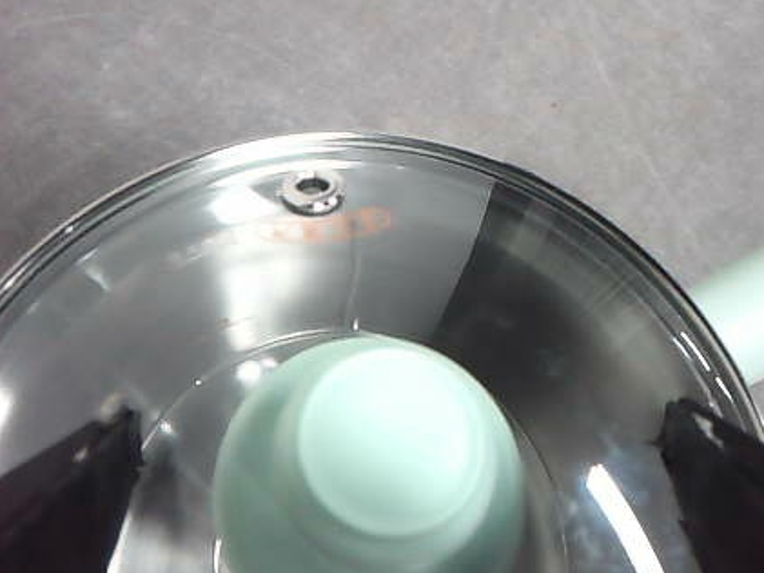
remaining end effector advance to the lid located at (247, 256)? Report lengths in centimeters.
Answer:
Around 6 cm to go.
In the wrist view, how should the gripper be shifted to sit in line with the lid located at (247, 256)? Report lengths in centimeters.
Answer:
You'd go 3 cm to the left and 0 cm up.
